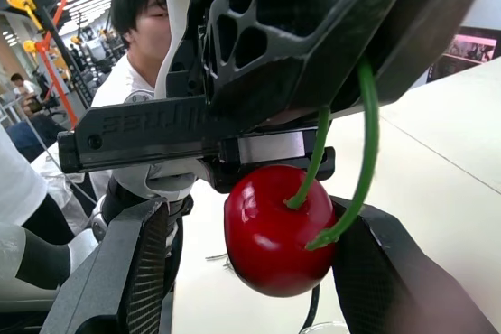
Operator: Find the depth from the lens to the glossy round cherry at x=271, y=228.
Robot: approx. 7.8 cm
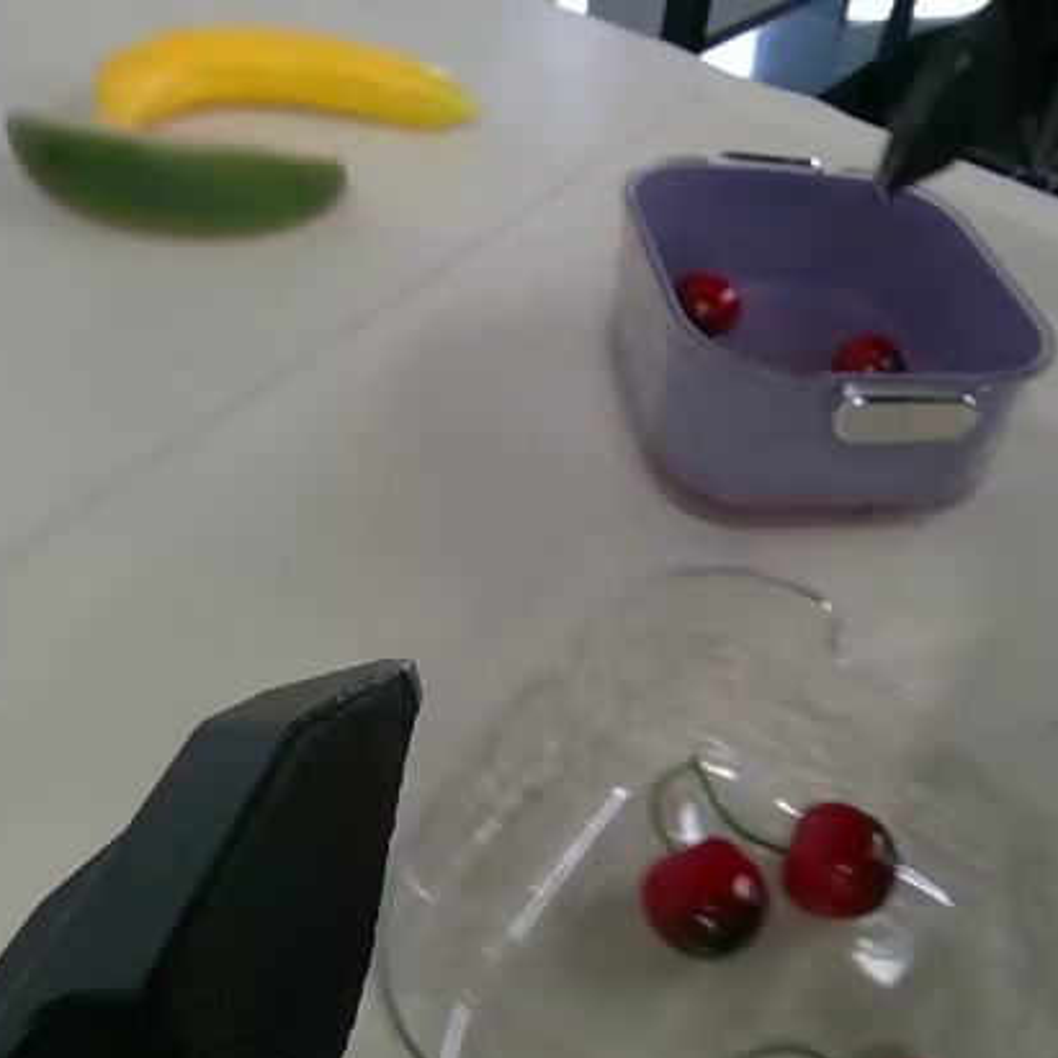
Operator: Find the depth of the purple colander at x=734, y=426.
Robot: approx. 33.8 cm
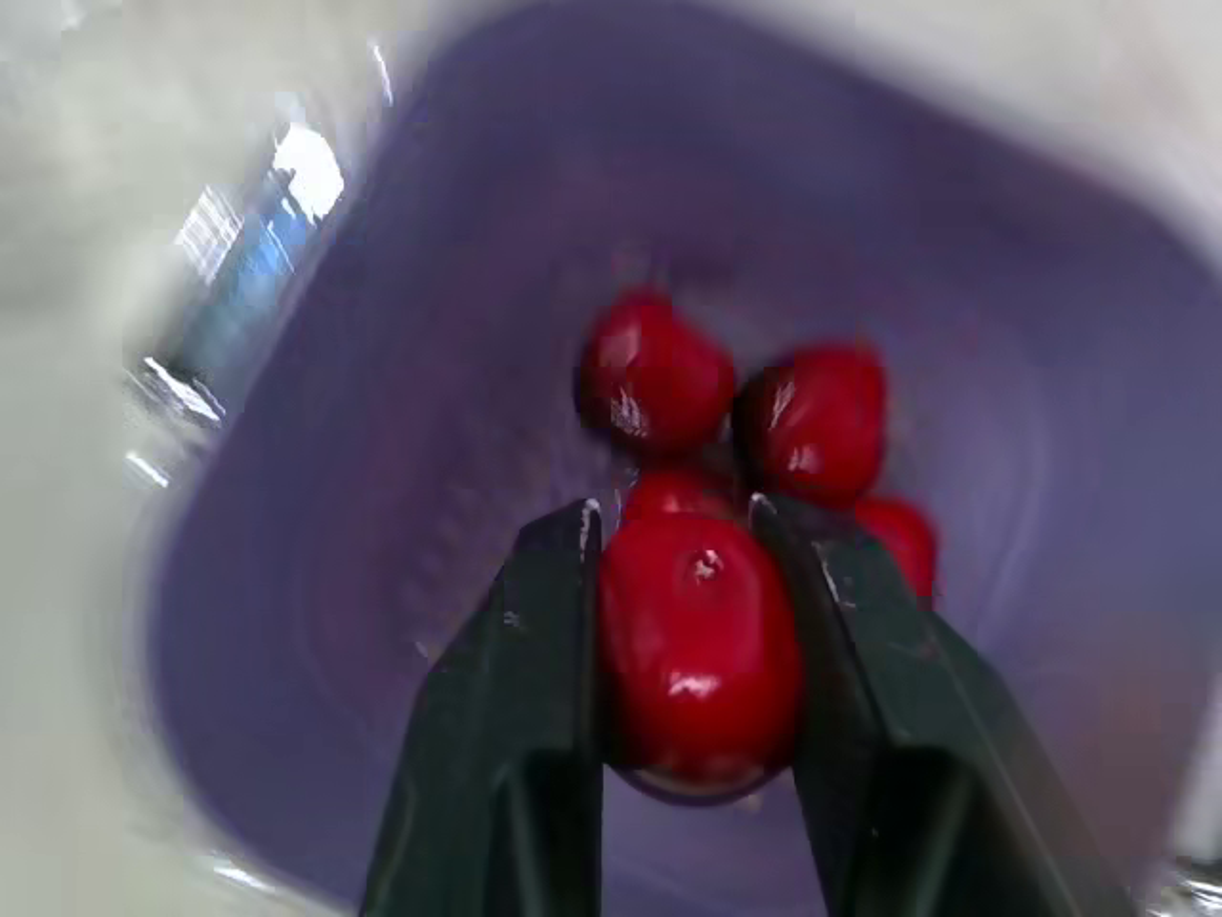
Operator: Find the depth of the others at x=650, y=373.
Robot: approx. 13.9 cm
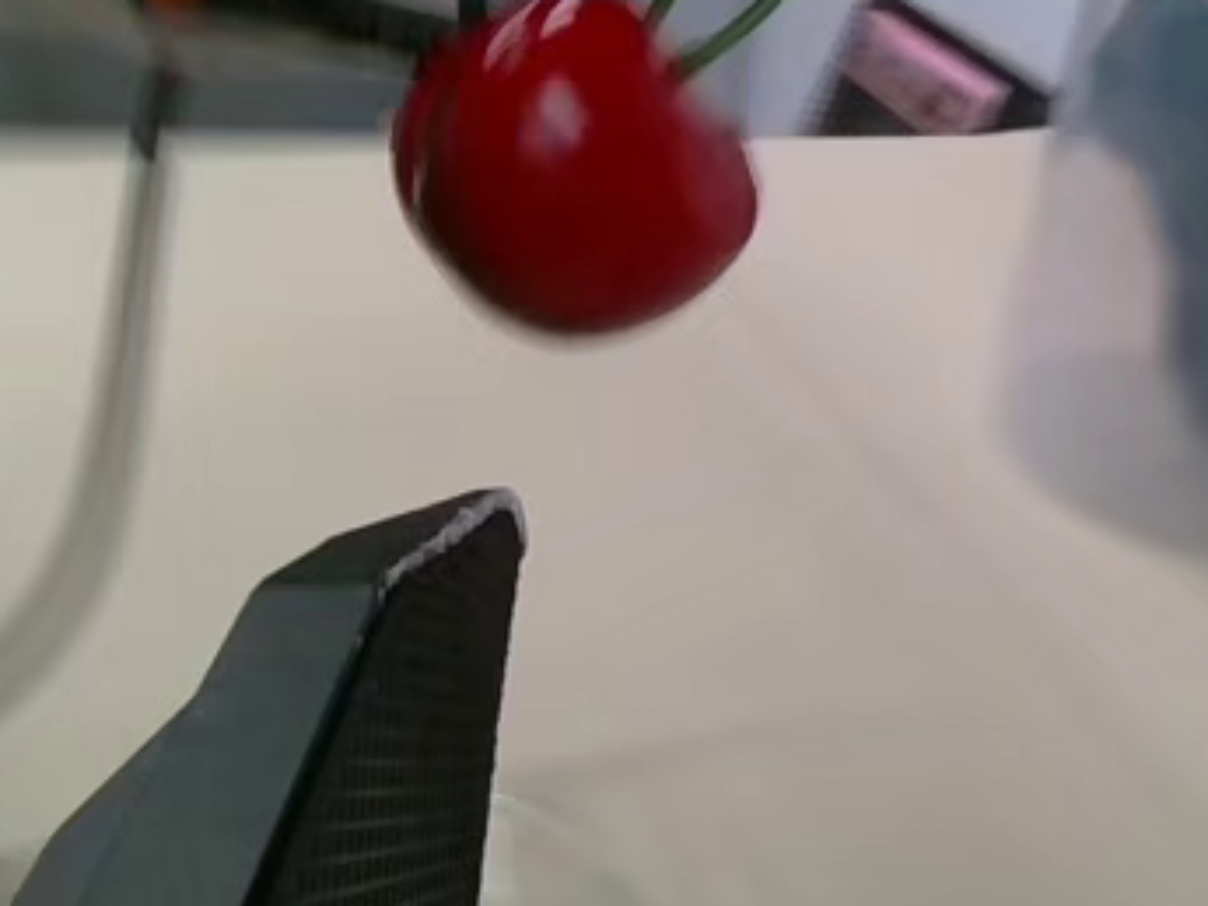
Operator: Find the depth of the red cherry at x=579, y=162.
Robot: approx. 12.8 cm
